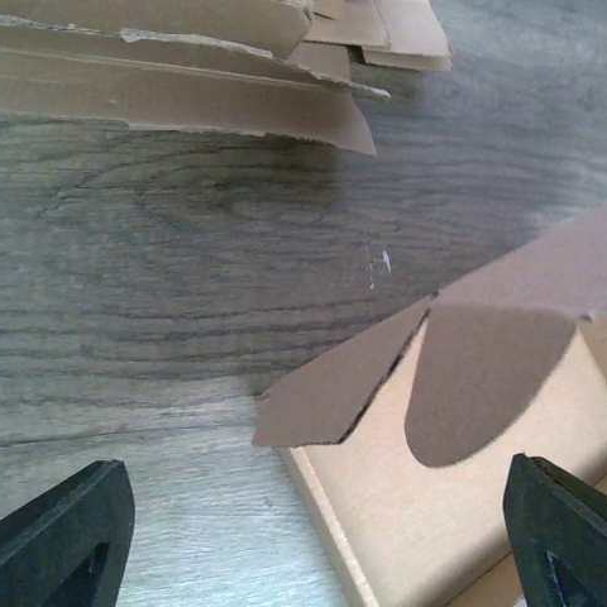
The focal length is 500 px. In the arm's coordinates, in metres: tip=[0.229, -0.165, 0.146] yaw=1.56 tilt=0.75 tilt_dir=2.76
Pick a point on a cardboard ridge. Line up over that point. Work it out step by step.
Cardboard ridge: pixel (503, 323)
Spot straight below the gripper: (223, 458)
Error right in the picture ~ 0.013 m
Error up in the picture ~ 0.025 m
Picture right, in the arm's axes = (cos(yaw), sin(yaw)) = (cos(1.56), sin(1.56)) = (0.011, 1.000)
Picture up, in the arm's axes = (-sin(yaw), cos(yaw)) = (-1.000, 0.011)
Move = error right * picture right + error up * picture up = 0.013 * (0.011, 1.000) + 0.025 * (-1.000, 0.011) = (-0.025, 0.013) m
Goal = tip + move = (0.229, -0.165) + (-0.025, 0.013) = (0.204, -0.152) m
Length of the move = sqrt((-0.025)**2 + 0.013**2) = 0.028 m
Lined up already (within 0.02 m)? 0.028 >= 0.02, so no
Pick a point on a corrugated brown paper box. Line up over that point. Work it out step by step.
Corrugated brown paper box: pixel (460, 373)
Spot straight below the gripper: (223, 458)
Error right in the picture ~ 0.011 m
Error up in the picture ~ 0.019 m
Picture right, in the arm's axes = (cos(yaw), sin(yaw)) = (cos(1.56), sin(1.56)) = (0.011, 1.000)
Picture up, in the arm's axes = (-sin(yaw), cos(yaw)) = (-1.000, 0.011)
Move = error right * picture right + error up * picture up = 0.011 * (0.011, 1.000) + 0.019 * (-1.000, 0.011) = (-0.019, 0.011) m
Goal = tip + move = (0.229, -0.165) + (-0.019, 0.011) = (0.210, -0.154) m
Length of the move = sqrt((-0.019)**2 + 0.011**2) = 0.022 m
Lined up already (within 0.02 m)? 0.022 >= 0.02, so no
